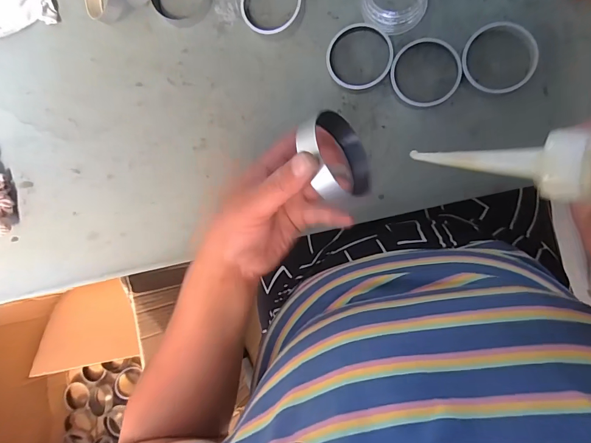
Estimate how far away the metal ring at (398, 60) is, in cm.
35.8
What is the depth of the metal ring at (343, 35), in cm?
36.8
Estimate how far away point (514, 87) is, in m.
0.334
